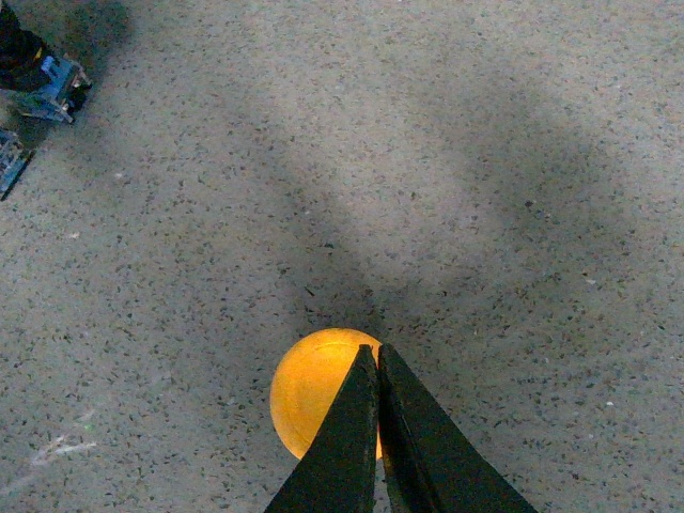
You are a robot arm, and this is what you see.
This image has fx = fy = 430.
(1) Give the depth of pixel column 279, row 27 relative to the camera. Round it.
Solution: 25 cm
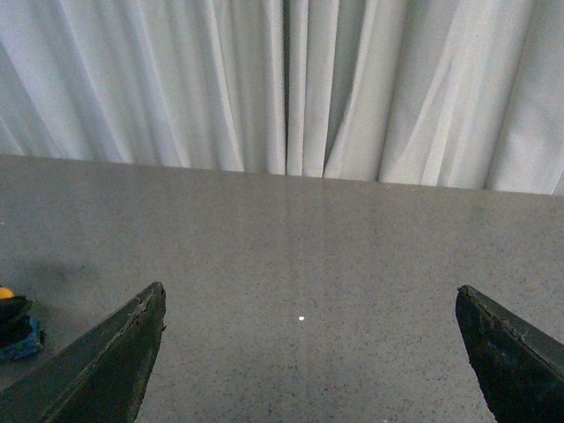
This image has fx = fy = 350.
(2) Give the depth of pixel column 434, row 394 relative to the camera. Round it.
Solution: 31 cm
